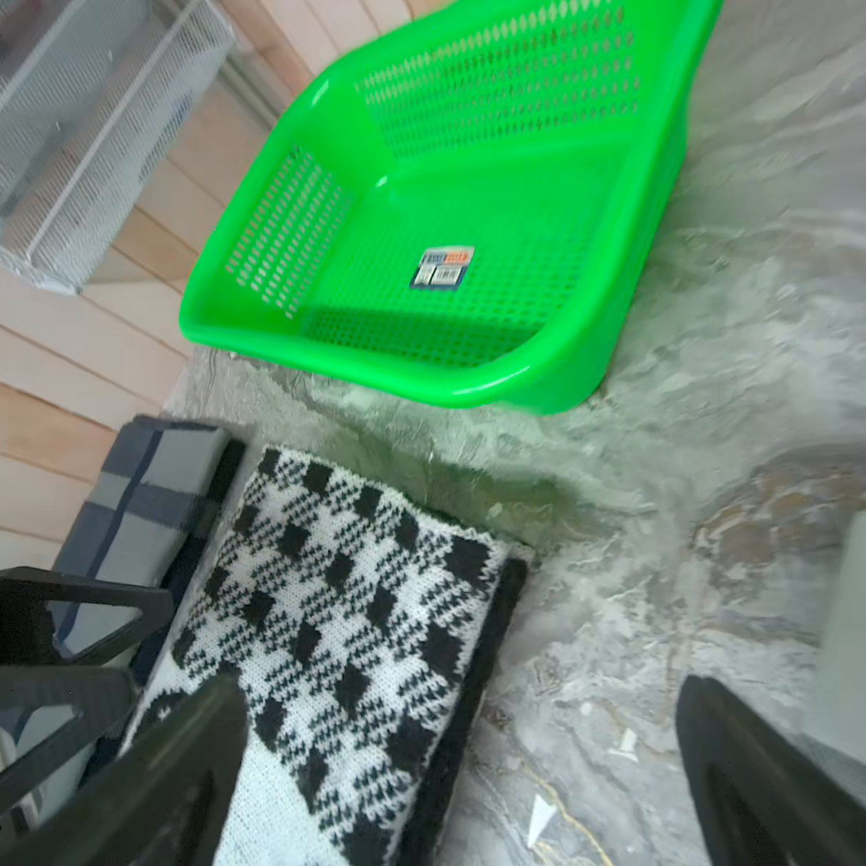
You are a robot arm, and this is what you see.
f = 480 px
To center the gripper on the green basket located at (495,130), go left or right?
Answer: right
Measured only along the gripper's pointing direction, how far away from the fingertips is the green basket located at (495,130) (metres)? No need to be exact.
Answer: The green basket located at (495,130): 0.38 m.
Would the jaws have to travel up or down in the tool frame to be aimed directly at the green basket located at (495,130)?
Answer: Move the gripper up.
